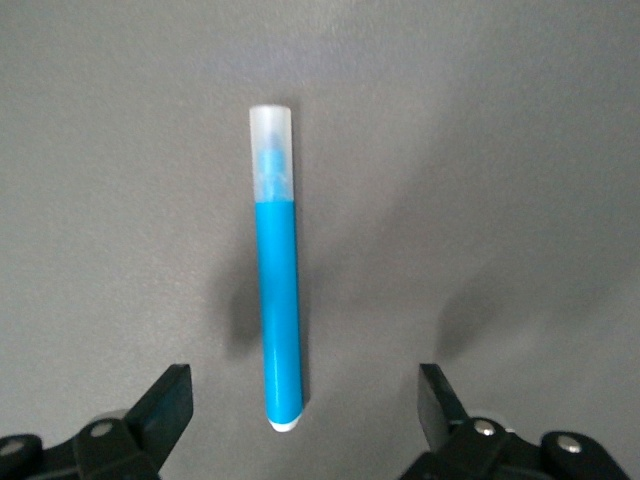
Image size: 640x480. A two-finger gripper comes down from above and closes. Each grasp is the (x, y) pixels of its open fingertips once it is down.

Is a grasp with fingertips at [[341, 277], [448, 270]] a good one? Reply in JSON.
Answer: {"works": false, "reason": "misses"}

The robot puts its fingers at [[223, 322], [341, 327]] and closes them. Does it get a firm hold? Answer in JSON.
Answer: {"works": true}

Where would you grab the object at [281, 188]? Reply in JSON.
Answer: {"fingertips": [[234, 277], [326, 275]]}

